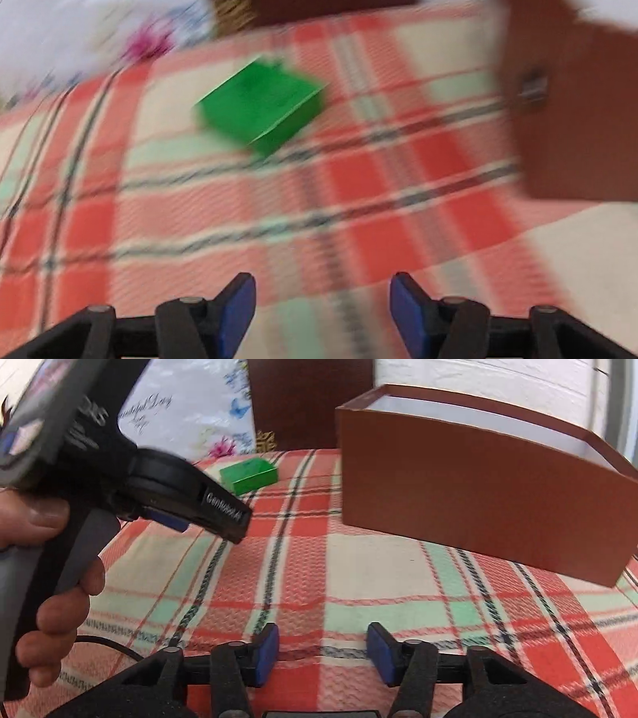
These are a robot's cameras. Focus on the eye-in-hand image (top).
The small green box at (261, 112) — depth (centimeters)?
24.3 centimeters.
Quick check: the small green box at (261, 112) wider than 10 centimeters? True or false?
False.
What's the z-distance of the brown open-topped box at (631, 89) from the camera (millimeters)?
135 millimeters.
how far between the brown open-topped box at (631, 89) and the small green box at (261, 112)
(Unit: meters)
0.195 meters.
